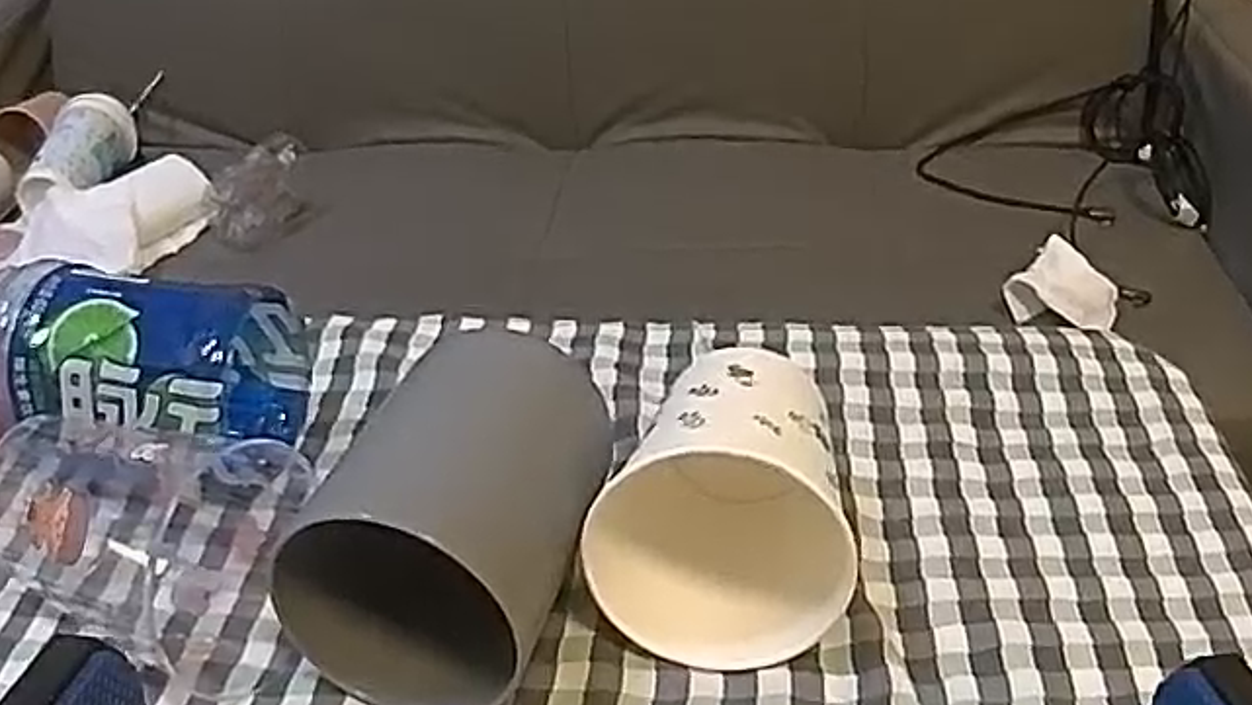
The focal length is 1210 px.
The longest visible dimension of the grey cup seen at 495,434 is 11.1 cm.
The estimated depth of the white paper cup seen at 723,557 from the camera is 31.7 cm.
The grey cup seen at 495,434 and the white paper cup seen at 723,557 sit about 6.9 cm from each other.
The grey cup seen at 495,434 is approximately 6.4 cm in width.
